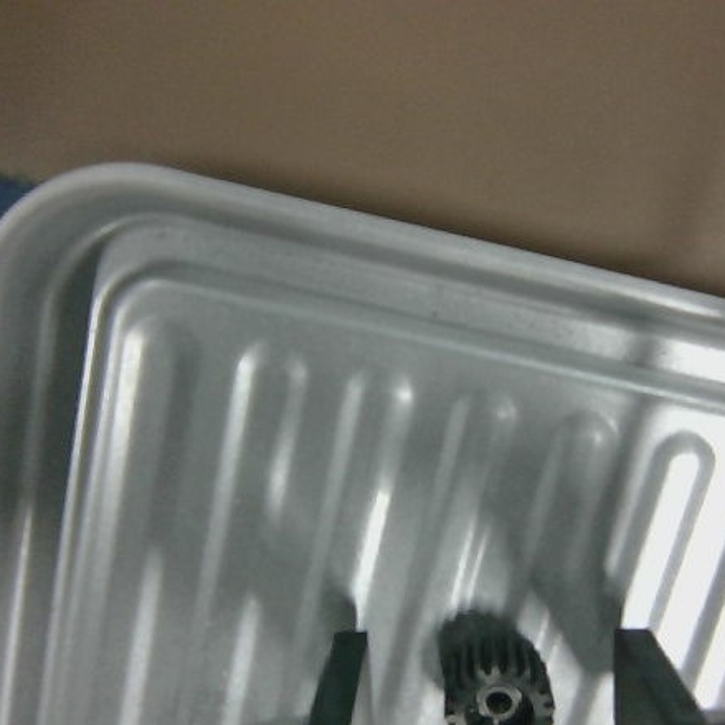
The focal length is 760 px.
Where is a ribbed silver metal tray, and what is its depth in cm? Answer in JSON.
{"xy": [349, 420], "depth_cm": 14.1}
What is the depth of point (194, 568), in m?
0.146
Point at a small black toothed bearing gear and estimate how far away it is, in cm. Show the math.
Location: (494, 677)
Edges: (444, 689), (548, 679)
Size in the image = sqrt((548 - 444)**2 + (689 - 679)**2) = 104 px
Real size ~ 2.0 cm
Distance = focal length * real size / size in the image = 760 * 2.0 / 104 = 14.6 cm
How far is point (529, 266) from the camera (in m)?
0.133
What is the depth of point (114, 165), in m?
0.123
